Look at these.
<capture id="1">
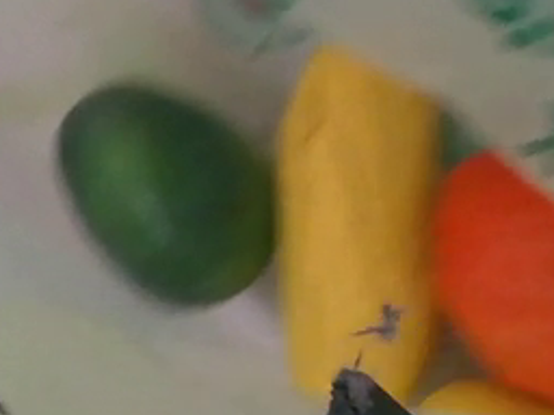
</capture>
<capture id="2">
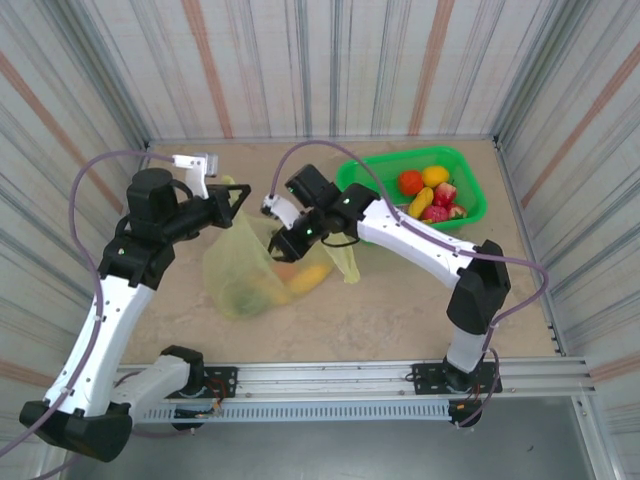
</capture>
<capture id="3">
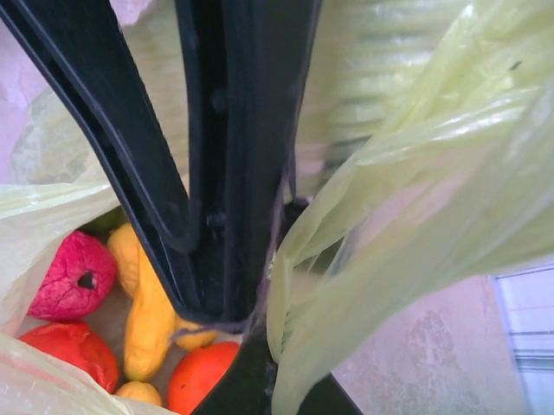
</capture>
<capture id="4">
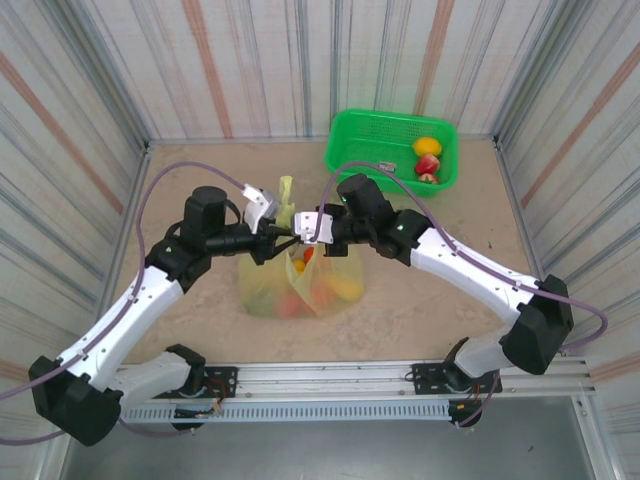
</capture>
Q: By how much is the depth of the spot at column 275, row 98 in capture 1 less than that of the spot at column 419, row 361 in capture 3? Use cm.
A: 10.0
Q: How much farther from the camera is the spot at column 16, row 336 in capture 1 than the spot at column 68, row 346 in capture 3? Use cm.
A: 8.5
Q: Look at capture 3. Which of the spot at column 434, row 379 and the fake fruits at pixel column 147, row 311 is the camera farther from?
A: spot at column 434, row 379
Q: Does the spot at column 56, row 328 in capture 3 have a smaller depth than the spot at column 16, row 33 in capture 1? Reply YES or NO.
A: YES
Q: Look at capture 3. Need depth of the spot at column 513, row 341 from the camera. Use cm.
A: 52.2
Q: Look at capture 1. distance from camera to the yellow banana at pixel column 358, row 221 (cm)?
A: 25.8
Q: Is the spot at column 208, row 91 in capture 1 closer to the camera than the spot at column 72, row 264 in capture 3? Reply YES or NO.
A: NO
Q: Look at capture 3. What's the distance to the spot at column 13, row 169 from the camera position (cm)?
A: 28.2
